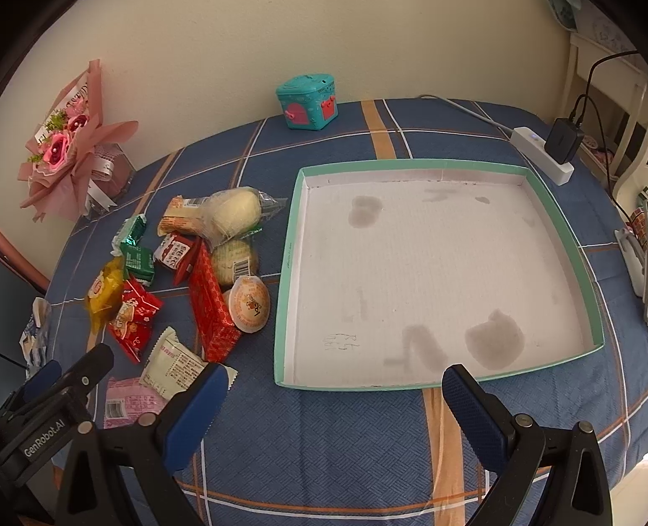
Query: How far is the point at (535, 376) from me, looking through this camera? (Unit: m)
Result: It's 0.15 m away.
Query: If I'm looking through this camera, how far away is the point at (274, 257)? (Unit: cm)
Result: 26 cm, roughly.
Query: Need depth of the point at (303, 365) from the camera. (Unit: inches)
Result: 8 in.
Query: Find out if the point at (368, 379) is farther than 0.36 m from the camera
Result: No
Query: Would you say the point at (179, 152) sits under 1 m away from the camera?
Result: Yes
